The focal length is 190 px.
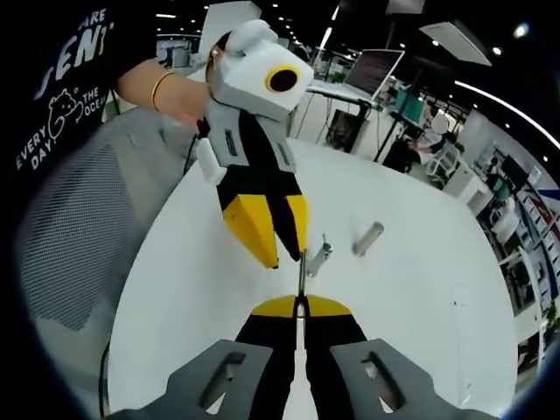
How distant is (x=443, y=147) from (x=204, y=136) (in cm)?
277.3

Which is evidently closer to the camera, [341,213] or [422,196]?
[341,213]

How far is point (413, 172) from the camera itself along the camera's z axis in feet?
6.705

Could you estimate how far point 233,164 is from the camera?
111mm

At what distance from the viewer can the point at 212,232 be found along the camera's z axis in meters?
0.252

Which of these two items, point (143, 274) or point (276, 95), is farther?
point (143, 274)

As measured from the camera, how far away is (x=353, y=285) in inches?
9.64

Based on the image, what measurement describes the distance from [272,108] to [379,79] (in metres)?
0.579

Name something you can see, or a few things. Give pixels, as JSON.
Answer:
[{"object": "cotter pin", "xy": [302, 276]}]

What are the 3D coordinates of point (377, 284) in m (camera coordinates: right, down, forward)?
(0.135, 0.111, 0.254)

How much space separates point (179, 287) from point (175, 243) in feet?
0.217

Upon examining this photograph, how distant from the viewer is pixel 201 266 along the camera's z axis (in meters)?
0.213

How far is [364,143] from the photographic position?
190.9cm

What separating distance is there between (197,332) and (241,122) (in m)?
0.220

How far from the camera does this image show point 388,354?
0.143ft

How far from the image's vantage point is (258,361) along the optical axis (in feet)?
0.150

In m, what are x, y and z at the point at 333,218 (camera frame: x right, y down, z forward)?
(0.077, 0.008, 0.331)

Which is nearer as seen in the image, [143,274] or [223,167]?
[223,167]
